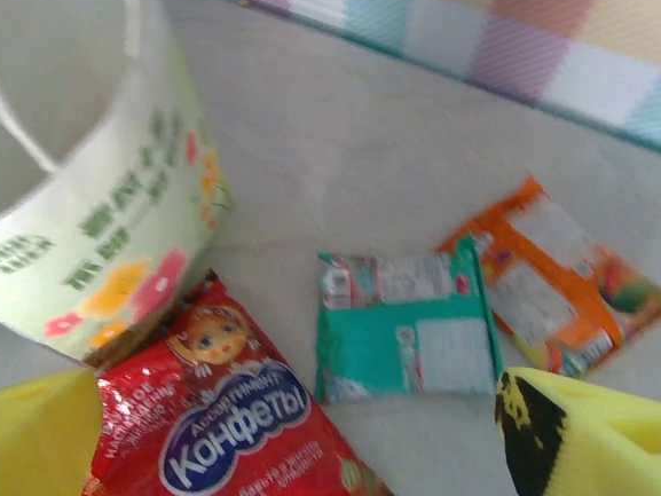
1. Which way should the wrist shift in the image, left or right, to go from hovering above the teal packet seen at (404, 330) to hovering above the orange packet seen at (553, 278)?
Right.
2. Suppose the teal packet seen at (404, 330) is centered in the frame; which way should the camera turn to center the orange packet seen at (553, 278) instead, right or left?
Right.
